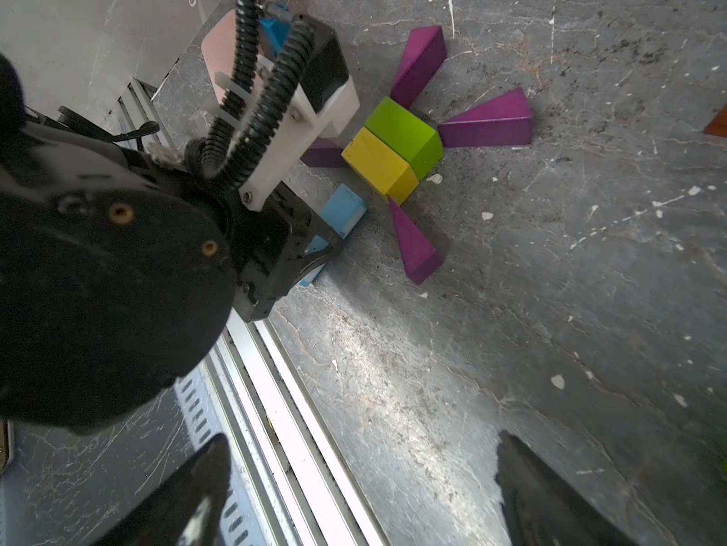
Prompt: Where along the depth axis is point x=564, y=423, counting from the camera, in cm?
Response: about 17.9 cm

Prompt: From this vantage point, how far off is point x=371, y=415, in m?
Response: about 0.231 m

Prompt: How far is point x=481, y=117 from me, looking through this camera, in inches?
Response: about 8.3 in

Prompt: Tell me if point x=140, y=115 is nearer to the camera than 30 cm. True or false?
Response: false

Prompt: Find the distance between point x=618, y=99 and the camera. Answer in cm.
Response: about 20.3 cm

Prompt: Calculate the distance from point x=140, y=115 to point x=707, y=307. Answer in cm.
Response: about 69.3 cm

